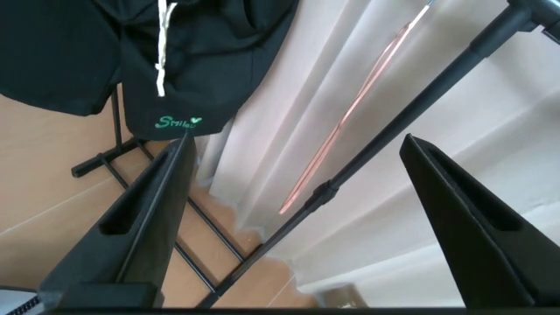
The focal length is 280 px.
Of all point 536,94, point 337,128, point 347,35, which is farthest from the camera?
point 337,128

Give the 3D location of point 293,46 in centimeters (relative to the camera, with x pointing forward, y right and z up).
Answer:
(69.2, 3.9, 27.2)

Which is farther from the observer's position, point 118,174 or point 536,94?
point 118,174

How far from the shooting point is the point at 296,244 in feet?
3.693

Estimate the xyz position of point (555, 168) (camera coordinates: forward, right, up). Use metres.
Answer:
(0.436, 0.434, -0.017)

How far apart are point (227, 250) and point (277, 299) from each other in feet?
0.979

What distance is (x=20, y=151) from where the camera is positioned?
1136mm

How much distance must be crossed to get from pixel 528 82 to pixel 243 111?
0.691 m

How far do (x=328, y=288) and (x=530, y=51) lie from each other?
102.8 cm

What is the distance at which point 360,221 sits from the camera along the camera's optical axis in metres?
0.831

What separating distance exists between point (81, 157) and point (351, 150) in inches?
45.56

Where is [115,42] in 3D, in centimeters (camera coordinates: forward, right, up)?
(52.8, -30.7, 21.7)

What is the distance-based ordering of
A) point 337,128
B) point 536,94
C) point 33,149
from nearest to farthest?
1. point 536,94
2. point 337,128
3. point 33,149

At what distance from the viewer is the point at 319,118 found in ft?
2.350

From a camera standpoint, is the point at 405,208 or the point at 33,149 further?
the point at 33,149

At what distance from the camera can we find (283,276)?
1255 millimetres

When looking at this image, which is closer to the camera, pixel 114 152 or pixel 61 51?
pixel 61 51

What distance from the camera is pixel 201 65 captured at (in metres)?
0.563

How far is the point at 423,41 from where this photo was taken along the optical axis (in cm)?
47.1

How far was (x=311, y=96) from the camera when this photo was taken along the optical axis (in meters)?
0.691

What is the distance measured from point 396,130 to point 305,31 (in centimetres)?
38.7

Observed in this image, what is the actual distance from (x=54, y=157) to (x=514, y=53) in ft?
4.943

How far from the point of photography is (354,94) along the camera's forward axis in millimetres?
628
